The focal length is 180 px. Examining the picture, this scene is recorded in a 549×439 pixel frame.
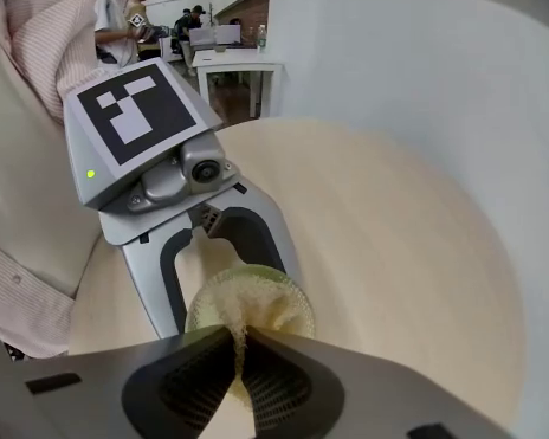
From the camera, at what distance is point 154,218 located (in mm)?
91

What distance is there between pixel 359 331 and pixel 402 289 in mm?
99

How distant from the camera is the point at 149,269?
0.087 metres

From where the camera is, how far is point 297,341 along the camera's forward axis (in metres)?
0.083

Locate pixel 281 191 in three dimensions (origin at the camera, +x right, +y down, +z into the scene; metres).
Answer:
(0.011, -0.046, 0.293)

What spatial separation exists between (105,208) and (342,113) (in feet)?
3.423

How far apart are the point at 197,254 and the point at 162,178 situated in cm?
14.1

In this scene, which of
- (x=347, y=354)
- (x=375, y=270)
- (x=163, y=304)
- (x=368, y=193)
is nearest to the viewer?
(x=347, y=354)

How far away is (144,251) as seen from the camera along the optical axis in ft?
0.285

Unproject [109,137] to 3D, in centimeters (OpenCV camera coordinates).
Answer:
(-7.5, -4.1, 5.9)

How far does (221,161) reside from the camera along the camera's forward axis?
9.8 centimetres

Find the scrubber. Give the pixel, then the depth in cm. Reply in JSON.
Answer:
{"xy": [243, 304], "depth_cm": 10.5}

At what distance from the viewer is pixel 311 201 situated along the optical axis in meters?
0.292

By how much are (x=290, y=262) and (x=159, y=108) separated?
0.456 ft

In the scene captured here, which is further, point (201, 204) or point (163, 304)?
point (201, 204)

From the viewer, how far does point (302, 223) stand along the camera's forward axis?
0.265 m

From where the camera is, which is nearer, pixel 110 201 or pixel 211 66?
pixel 110 201

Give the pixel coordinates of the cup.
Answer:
(270,289)

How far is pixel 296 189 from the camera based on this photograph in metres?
0.301
